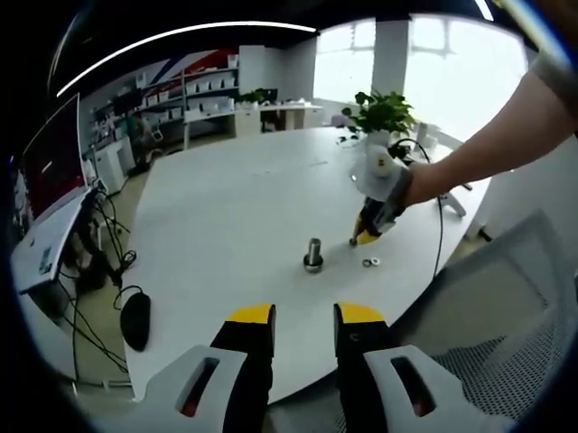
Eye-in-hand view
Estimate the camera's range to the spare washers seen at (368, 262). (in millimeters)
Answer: 354 mm
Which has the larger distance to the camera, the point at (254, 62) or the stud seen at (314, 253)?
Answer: The point at (254, 62)
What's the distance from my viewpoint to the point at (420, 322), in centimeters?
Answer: 24.7 cm
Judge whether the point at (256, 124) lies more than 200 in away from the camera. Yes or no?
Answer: No
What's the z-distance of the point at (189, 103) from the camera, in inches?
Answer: 148.6 in
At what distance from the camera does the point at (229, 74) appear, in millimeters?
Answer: 3800 mm
